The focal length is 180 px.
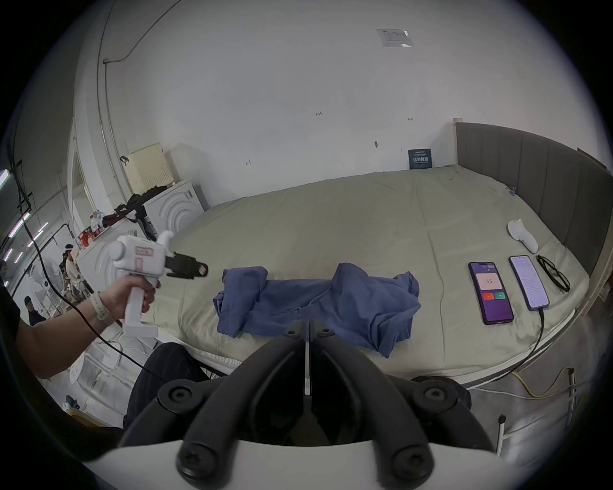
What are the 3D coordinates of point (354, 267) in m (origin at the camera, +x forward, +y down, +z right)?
(0.319, 0.041, 0.087)

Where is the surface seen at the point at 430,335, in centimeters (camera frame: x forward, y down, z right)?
(23.9, 15.4, 21.2)

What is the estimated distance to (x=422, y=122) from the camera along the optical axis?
0.87 metres

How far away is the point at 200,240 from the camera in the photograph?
2.779 feet

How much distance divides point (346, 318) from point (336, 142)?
3.884 feet

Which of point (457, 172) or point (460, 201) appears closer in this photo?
point (460, 201)

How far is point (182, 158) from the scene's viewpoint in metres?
1.40

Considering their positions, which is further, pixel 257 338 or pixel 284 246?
pixel 284 246

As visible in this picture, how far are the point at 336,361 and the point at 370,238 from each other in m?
0.47

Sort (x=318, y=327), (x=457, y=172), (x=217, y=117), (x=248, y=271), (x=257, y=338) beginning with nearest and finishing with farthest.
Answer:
1. (x=318, y=327)
2. (x=257, y=338)
3. (x=248, y=271)
4. (x=457, y=172)
5. (x=217, y=117)

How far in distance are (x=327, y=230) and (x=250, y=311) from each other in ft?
1.17

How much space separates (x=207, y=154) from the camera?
1344 mm

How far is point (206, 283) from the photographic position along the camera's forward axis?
519 millimetres

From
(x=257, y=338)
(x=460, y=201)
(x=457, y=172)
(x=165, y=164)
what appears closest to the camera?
(x=257, y=338)

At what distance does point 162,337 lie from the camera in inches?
16.77

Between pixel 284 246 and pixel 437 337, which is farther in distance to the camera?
pixel 284 246

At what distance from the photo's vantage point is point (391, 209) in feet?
1.96

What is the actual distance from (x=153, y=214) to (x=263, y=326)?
1334 millimetres

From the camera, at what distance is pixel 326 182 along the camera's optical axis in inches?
43.56

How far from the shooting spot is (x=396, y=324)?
206mm

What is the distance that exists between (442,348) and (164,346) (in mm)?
632

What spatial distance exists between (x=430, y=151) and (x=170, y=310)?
164.4 centimetres

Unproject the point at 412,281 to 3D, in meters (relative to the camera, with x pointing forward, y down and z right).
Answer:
(0.306, 0.069, 0.202)
